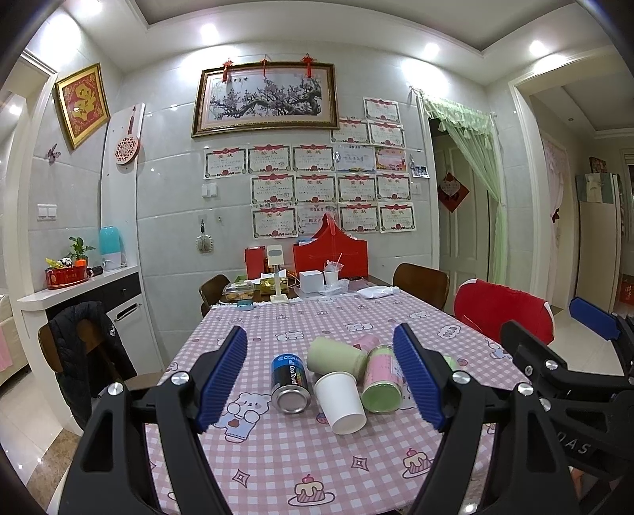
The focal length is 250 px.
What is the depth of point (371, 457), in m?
0.252
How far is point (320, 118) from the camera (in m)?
1.407
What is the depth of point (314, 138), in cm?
143.6
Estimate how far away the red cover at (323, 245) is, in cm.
140.2
